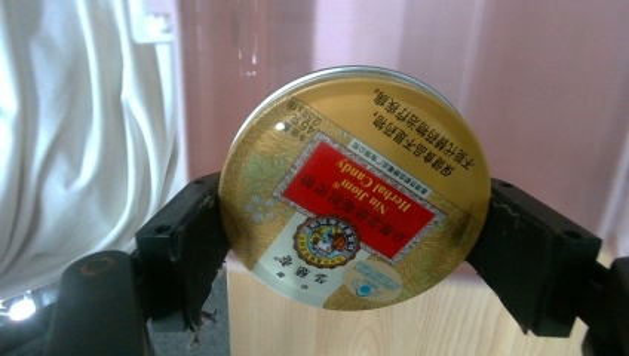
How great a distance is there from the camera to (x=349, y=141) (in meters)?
0.074

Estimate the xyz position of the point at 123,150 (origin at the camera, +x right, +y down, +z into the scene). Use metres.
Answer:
(-0.147, -0.021, 0.249)

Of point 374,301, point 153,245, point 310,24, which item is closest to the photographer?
point 153,245

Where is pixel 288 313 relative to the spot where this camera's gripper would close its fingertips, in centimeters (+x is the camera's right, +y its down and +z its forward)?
(-3.2, 11.8, 18.3)

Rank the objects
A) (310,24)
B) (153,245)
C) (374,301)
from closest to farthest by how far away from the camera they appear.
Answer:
1. (153,245)
2. (374,301)
3. (310,24)

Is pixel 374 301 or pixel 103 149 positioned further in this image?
pixel 103 149

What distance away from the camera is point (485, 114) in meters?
0.230

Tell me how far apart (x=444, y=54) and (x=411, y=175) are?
7.03 inches

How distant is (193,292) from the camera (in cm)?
7.2

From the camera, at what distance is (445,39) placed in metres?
0.217

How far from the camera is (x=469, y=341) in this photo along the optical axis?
0.293 meters

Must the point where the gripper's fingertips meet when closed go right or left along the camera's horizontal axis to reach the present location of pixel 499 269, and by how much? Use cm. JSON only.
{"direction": "right", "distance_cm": 3.8}

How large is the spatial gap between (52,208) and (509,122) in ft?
1.124

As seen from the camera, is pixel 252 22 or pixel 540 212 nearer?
pixel 540 212

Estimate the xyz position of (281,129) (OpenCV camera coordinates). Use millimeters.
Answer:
(-7, -11, 73)

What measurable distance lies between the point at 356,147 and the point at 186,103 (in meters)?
0.202

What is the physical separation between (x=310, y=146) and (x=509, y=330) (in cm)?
31.2

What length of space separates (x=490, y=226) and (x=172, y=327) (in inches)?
3.20

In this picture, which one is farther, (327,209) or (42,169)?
(42,169)

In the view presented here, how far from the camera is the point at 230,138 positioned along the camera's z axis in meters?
0.247

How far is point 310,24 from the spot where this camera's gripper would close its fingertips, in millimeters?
155

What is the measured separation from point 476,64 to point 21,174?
332 millimetres

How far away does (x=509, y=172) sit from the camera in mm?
243

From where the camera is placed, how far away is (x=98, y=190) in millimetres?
248

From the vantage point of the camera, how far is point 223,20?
0.221 m

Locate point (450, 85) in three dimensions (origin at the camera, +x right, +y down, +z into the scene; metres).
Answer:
(0.096, -0.065, 0.225)

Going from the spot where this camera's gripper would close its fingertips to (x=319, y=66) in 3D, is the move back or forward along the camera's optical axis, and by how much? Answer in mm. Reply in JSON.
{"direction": "forward", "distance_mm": 115}
